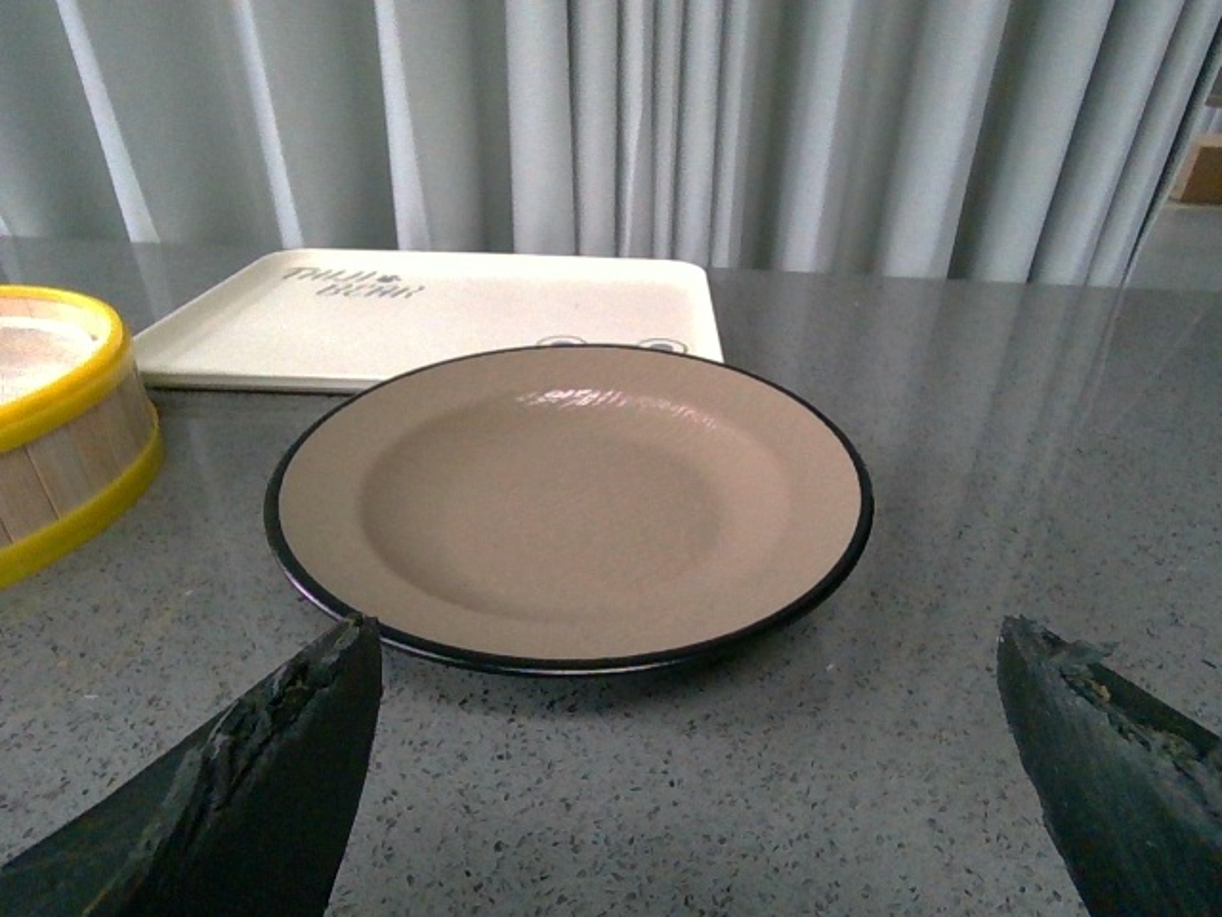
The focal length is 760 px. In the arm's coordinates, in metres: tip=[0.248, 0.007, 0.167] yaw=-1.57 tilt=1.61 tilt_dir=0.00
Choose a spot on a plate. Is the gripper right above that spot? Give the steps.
Plate: at (537, 511)
Spot straight below the gripper: below the image
Error right in the image ≈ -0.041 m
Error up in the image ≈ 0.200 m
Image right, in the arm's axes = (cos(yaw), sin(yaw)) = (cos(-1.57), sin(-1.57)) = (0.001, -1.000)
Image up, in the arm's axes = (-sin(yaw), cos(yaw)) = (1.000, 0.001)
Move = error right × image right + error up × image up = -0.041 × (0.001, -1.000) + 0.200 × (1.000, 0.001) = (0.200, 0.041) m
New position = tip + move = (0.248, 0.007) + (0.200, 0.041) = (0.448, 0.048) m
Distance to move = √(0.200² + 0.041²) = 0.204 m
Lined up (within 0.02 m)? 0.204 ≥ 0.02, so no
